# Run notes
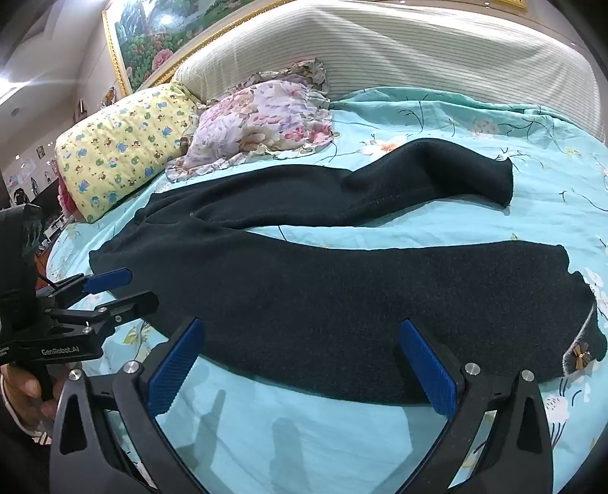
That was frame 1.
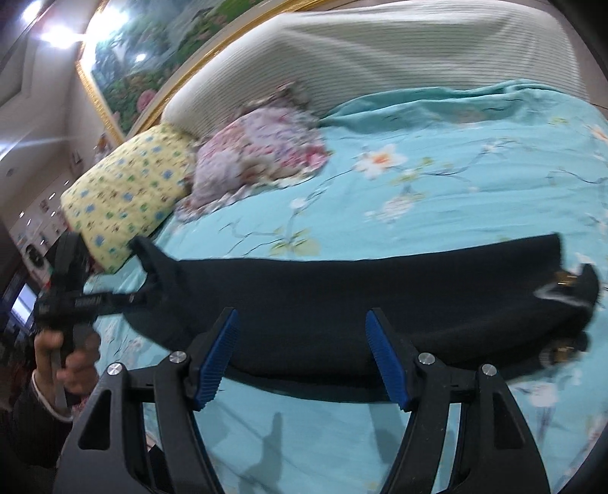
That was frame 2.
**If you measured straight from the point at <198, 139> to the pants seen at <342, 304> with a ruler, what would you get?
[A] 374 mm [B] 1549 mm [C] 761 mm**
[C]

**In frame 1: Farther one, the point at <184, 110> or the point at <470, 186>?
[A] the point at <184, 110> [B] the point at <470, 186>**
[A]

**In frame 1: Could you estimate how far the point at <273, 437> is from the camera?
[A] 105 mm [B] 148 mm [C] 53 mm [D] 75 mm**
[A]

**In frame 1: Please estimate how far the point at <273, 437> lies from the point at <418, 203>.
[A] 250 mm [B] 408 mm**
[A]

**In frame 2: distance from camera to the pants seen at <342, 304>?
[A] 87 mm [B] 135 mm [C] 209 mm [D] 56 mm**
[C]

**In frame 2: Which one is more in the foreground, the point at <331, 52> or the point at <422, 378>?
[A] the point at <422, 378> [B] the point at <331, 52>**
[A]

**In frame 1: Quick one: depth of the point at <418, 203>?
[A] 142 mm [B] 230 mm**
[B]

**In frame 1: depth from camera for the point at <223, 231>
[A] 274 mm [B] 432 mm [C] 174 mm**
[A]

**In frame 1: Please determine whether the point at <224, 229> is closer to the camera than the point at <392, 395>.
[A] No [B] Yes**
[A]

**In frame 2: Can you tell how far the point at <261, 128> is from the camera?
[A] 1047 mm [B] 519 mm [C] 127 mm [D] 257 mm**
[B]

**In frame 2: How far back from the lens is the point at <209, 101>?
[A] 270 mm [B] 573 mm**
[B]

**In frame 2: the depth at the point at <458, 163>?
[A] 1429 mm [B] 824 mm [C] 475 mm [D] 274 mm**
[D]

